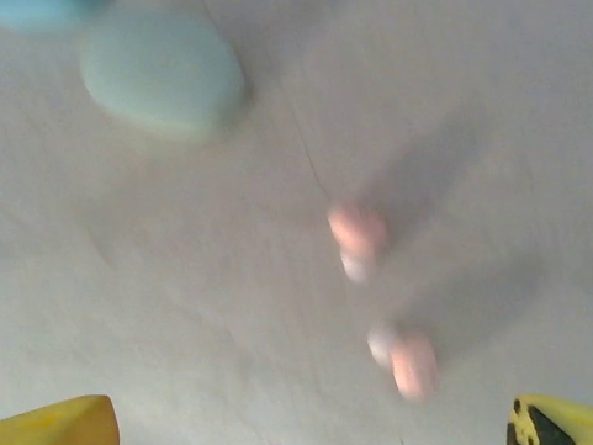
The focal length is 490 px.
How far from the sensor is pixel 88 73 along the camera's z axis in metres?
0.179

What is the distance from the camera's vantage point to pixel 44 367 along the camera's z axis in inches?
8.19

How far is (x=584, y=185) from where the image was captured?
0.558 ft

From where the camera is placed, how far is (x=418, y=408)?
178 millimetres

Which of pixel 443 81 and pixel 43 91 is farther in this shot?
pixel 43 91

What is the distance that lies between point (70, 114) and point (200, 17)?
6.9 centimetres

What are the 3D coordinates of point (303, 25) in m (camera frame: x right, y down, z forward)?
(0.003, -0.077, 0.190)

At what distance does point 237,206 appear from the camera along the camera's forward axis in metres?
0.194

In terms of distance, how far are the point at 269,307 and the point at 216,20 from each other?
0.117 metres

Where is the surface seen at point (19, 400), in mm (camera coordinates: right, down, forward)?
(-122, 78, 210)

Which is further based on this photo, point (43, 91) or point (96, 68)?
point (43, 91)

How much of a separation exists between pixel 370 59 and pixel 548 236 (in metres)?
0.092

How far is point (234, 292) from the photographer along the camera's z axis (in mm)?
193

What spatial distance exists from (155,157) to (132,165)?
0.036 ft

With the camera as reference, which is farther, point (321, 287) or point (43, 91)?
point (43, 91)

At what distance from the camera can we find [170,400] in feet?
0.646

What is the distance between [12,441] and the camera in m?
0.071

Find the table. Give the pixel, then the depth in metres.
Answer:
(100, 311), 0.204 metres
